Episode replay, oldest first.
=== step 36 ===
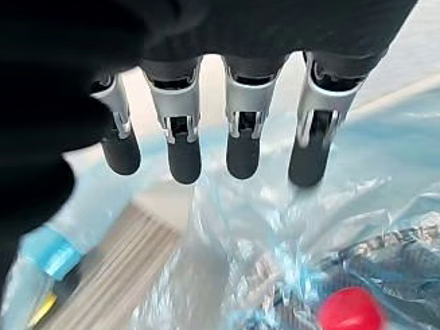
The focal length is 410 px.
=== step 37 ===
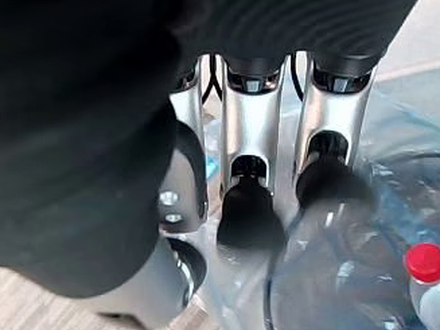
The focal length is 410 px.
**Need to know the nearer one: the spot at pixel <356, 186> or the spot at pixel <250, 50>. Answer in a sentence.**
That's the spot at pixel <250, 50>.

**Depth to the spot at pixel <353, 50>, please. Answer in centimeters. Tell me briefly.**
Estimated at 8.3 centimeters.

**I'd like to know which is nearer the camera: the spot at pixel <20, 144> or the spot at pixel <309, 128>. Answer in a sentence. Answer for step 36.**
The spot at pixel <20, 144> is closest.

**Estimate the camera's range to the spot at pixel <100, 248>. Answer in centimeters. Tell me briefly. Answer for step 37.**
Estimated at 6.3 centimeters.

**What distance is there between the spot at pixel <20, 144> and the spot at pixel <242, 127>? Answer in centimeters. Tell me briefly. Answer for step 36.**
About 10.5 centimeters.

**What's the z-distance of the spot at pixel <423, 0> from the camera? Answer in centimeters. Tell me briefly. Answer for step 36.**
Roughly 17.1 centimeters from the viewpoint.

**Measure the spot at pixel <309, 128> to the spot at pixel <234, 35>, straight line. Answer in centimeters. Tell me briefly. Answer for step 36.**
Around 6.6 centimeters.

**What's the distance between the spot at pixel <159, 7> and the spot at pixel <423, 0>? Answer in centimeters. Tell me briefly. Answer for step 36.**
Roughly 15.0 centimeters.

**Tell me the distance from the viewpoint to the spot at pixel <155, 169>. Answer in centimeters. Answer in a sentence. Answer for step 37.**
I'd estimate 6.4 centimeters.

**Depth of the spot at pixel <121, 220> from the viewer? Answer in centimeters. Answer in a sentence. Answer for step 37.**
The camera is 6.3 centimeters from the spot at pixel <121, 220>.

